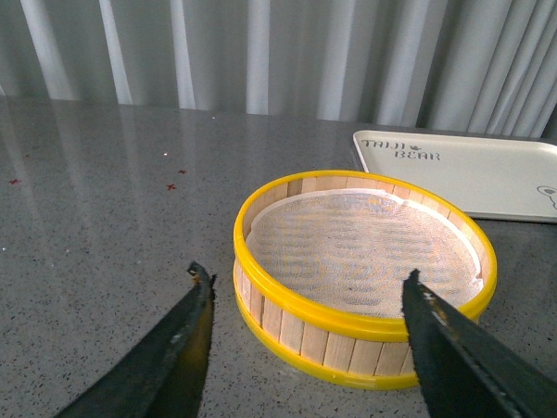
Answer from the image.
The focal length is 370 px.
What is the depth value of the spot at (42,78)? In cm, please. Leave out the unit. 79.3
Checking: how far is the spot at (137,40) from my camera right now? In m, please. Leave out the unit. 0.718
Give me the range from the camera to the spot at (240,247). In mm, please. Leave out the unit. 288
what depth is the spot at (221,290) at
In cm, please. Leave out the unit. 33.8
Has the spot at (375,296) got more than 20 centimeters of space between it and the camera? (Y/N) Y
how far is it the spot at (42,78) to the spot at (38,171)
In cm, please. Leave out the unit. 40.2
